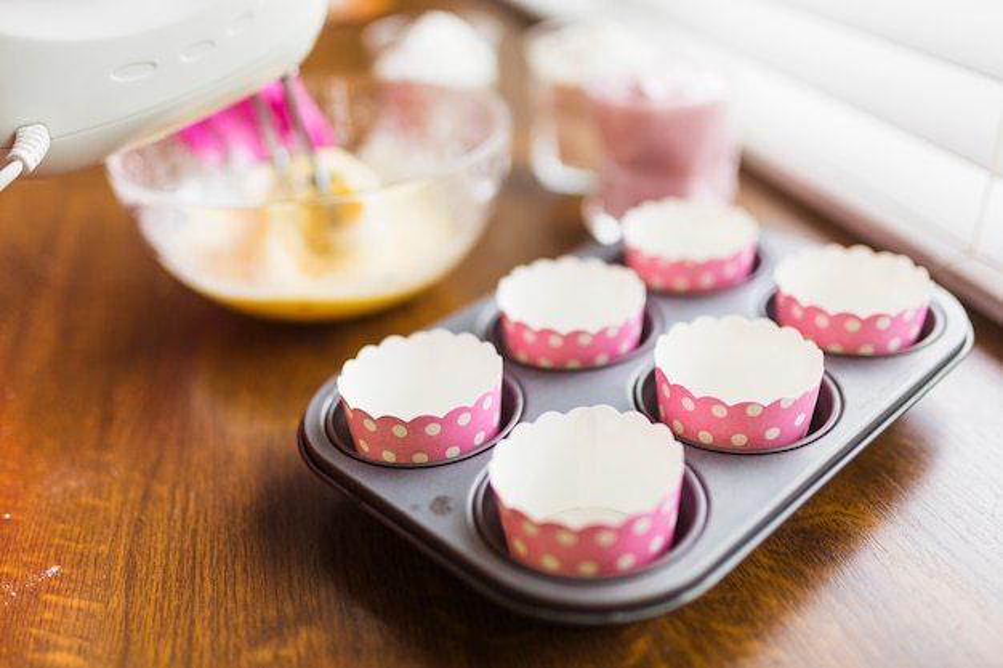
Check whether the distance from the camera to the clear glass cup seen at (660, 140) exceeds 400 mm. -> yes
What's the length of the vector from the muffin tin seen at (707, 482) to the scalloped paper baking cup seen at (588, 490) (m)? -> approx. 0.053 m
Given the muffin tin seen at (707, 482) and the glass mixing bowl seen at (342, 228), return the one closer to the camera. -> the muffin tin
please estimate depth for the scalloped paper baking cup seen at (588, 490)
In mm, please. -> approx. 601 mm
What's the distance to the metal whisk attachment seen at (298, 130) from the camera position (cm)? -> approx. 72.7 cm
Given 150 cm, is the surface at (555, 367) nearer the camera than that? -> yes
